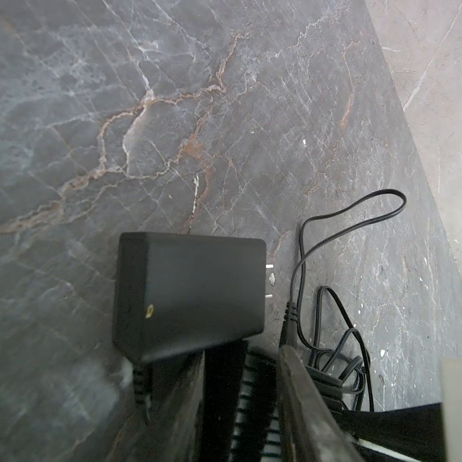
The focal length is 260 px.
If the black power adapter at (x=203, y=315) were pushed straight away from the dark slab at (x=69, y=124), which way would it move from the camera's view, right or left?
right

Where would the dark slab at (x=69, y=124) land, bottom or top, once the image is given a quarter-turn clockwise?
top

